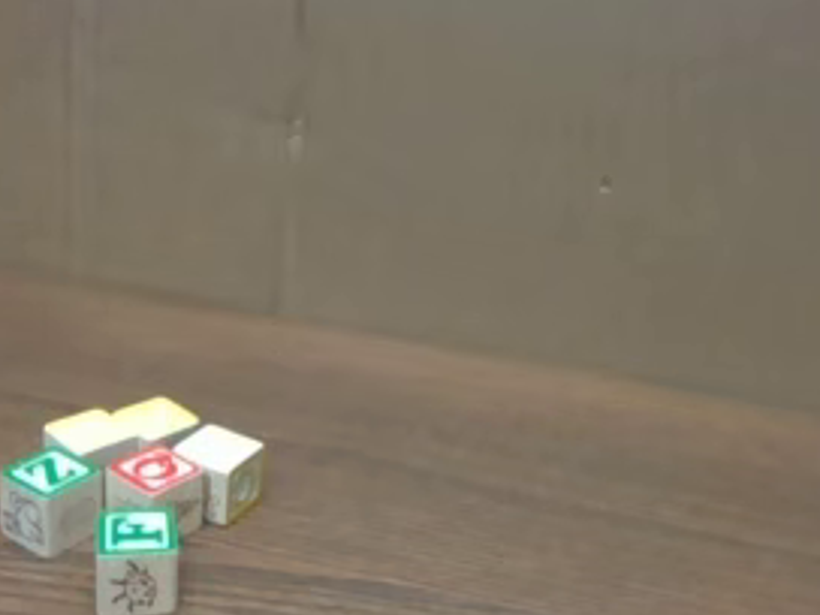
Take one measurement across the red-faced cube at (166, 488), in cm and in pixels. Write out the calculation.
Physical size: about 4.2 cm
Edge pixels: (110, 468), (203, 501)
Size in the image = sqrt((203 - 110)^2 + (501 - 468)^2) = 99 px
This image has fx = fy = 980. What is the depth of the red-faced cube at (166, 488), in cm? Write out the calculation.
Distance = focal length * physical size / size in the image = 980 * 4.2 / 99 = 41.6 cm
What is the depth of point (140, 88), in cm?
61.7
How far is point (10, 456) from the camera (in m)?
0.466
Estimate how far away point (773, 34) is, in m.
0.540
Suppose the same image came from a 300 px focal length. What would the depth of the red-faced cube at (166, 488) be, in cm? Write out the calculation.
Distance = focal length * physical size / size in the image = 300 * 4.2 / 99 = 12.7 cm
